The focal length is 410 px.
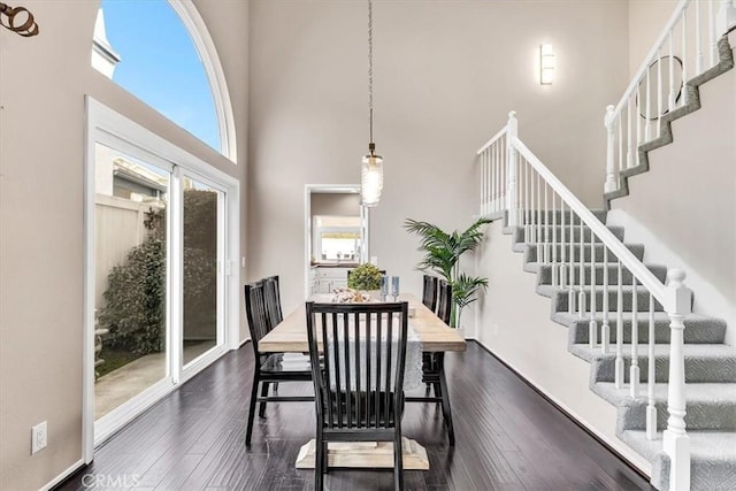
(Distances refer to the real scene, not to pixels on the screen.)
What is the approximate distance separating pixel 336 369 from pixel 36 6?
229 centimetres

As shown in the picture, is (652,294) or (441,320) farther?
(441,320)

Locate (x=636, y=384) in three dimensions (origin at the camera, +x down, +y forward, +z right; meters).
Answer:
(0.79, 2.34, 1.52)

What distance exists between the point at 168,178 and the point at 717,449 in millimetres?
4198

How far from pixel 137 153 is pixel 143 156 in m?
0.09

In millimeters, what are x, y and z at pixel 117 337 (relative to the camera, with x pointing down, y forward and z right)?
(662, 2977, -1800)

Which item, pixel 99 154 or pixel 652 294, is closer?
pixel 652 294

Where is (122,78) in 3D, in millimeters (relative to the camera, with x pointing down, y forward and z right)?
(-1192, 2957, -1755)

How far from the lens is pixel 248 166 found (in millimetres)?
5594

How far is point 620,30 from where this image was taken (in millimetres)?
5559

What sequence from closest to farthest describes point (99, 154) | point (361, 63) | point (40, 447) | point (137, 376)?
point (40, 447)
point (99, 154)
point (137, 376)
point (361, 63)

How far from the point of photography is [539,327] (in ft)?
11.5

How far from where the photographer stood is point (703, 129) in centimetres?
307

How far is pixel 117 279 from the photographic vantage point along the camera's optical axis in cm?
297

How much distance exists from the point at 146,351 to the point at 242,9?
4304mm

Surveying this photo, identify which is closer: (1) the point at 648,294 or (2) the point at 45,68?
(2) the point at 45,68

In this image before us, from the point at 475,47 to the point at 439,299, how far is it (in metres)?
3.93

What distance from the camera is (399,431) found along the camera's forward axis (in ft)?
6.54

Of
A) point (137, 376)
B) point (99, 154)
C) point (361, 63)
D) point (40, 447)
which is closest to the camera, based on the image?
point (40, 447)

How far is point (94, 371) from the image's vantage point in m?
2.65

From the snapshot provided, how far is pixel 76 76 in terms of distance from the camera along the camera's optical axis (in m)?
2.28

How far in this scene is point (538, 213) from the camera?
144 inches

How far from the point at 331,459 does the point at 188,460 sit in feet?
2.74
